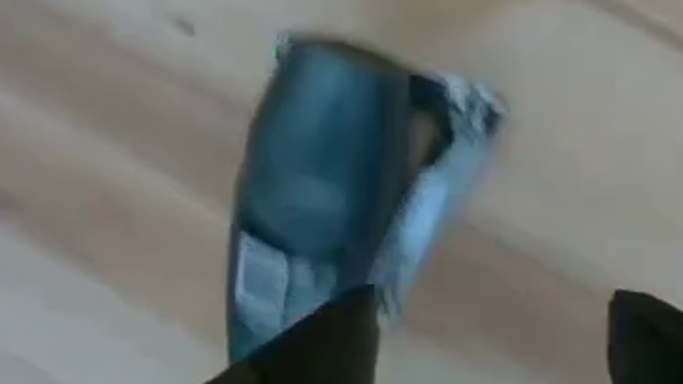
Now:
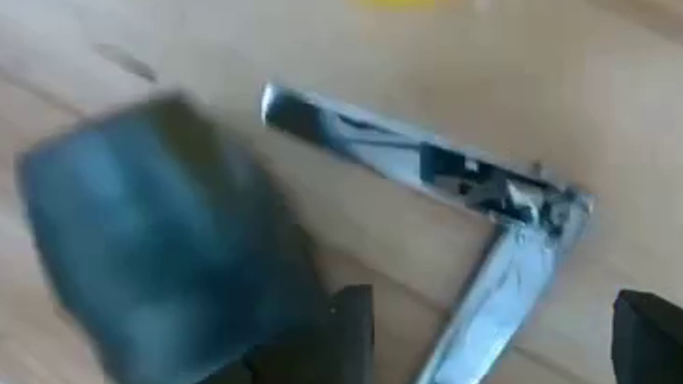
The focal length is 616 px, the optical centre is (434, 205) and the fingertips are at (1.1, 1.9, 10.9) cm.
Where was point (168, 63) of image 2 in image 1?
[204, 20]
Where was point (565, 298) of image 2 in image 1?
[494, 179]
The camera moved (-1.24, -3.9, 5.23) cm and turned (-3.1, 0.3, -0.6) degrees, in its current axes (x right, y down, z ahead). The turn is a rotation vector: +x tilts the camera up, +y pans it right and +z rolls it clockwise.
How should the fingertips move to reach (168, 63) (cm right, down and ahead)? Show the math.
Match in image 1: (204, 20)
Lens distortion: small
With the camera's turn undone = (204, 20) rotated by (3.1, -0.3, 0.6) degrees = (198, -20)
Disparity in y = -20 - 63 = -83 px
Pixels from centre = -20 - 205 = -225 px
Depth = (focal length * move down - pixels from centre * move ahead) / disparity = (616 * (-3.9) - (-225) * 5.23) / (-83) = (-2402.4 - (-1176.75)) / (-83) = -1225.65 / (-83) = 14.8 cm
Right of the camera = (x - centre x) * depth / focal length = (168 - 434) * 14.8 / 616 = -6.4 cm
Down from the camera = (y - centre y) * depth / focal length = (63 - 205) * 14.8 / 616 = -3.4 cm
Offset = (right, down, depth) - fingertips = (-6.4, -3.4, 14.8) - (1.1, 1.9, 10.9) = (-7.5, -5.3, 3.9) cm
Between the fingers? no
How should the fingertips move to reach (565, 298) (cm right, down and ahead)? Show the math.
Match in image 1: (494, 179)
Lens distortion: small
With the camera's turn undone = (494, 179) rotated by (3.1, -0.3, 0.6) degrees = (491, 146)
Disparity in y = 146 - 298 = -152 px
Pixels from centre = 146 - 205 = -59 px
Depth = (focal length * move down - pixels from centre * move ahead) / disparity = (616 * (-3.9) - (-59) * 5.23) / (-152) = (-2402.4 - (-308.57)) / (-152) = -2093.83 / (-152) = 13.8 cm
Right of the camera = (x - centre x) * depth / focal length = (565 - 434) * 13.8 / 616 = 2.9 cm
Down from the camera = (y - centre y) * depth / focal length = (298 - 205) * 13.8 / 616 = 2.1 cm
Offset = (right, down, depth) - fingertips = (2.9, 2.1, 13.8) - (1.1, 1.9, 10.9) = (1.8, 0.2, 2.9) cm
Between the fingers? no
